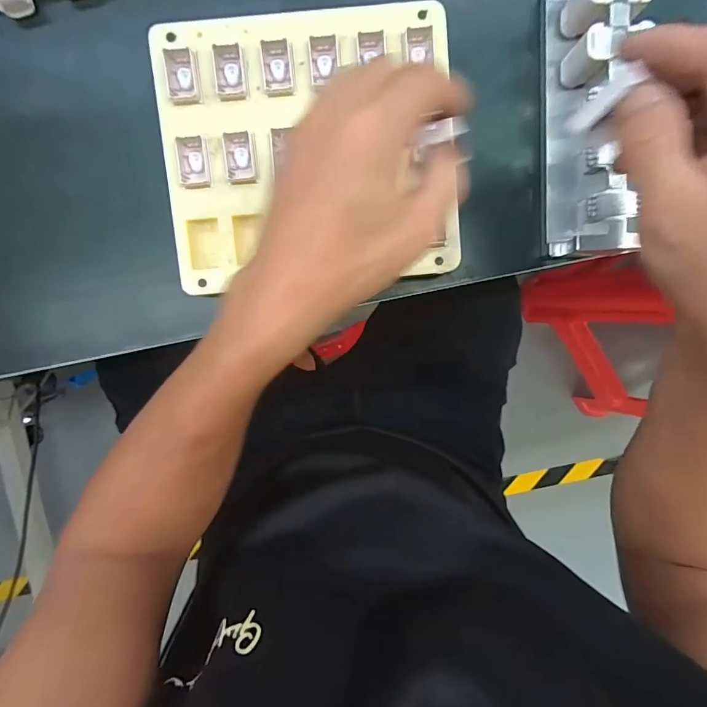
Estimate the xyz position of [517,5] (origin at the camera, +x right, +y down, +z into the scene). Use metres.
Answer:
(0.121, -0.256, 0.304)

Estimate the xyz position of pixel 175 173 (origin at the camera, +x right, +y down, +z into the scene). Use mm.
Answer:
(-122, -124, 284)

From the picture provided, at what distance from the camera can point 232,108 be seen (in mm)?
281

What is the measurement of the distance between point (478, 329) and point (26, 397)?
1043 mm

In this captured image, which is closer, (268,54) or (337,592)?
(337,592)

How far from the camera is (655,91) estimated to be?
0.596 ft

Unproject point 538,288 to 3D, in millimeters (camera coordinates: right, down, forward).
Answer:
(459, -161, 1024)

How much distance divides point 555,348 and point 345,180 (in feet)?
3.517

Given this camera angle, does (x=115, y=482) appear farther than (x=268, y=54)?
No

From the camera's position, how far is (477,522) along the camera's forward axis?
0.300 metres

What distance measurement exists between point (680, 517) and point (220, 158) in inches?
15.26

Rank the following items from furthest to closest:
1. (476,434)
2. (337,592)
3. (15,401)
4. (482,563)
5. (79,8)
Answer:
(15,401)
(476,434)
(79,8)
(482,563)
(337,592)

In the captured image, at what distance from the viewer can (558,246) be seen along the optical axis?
307mm

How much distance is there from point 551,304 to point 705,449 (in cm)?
84.1

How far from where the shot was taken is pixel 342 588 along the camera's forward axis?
0.792 feet

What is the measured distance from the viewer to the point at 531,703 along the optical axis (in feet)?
0.580

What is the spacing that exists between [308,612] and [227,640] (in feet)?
0.141

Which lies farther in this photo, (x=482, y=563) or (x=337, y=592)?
(x=482, y=563)

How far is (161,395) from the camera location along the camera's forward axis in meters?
0.238

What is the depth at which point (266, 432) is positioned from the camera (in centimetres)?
38.9

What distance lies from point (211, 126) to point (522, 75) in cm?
23.0

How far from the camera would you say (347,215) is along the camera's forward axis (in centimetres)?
17.3

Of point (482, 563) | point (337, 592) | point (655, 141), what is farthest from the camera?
point (482, 563)
